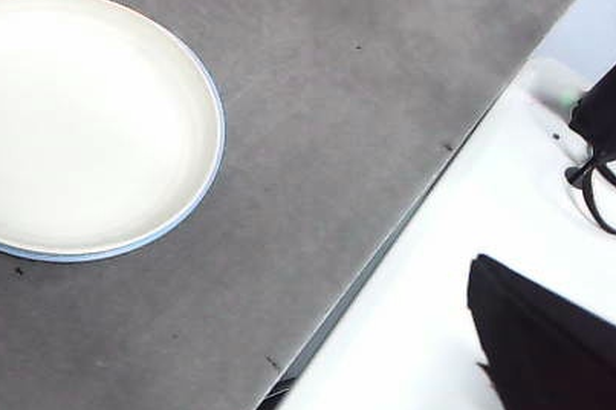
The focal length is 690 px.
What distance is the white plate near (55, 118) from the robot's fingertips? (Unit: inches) It measures 14.3 in.
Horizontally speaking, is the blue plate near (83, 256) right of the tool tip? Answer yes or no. no
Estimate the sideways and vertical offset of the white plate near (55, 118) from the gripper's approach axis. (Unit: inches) It's 4.3 in to the left and 3.9 in down in the gripper's frame.
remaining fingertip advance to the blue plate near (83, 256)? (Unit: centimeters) 25.3 cm ahead.
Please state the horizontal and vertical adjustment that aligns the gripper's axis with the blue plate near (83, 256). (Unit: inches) The alignment correction needed for the blue plate near (83, 256) in the end effector's frame is 3.1 in to the left and 6.1 in down.
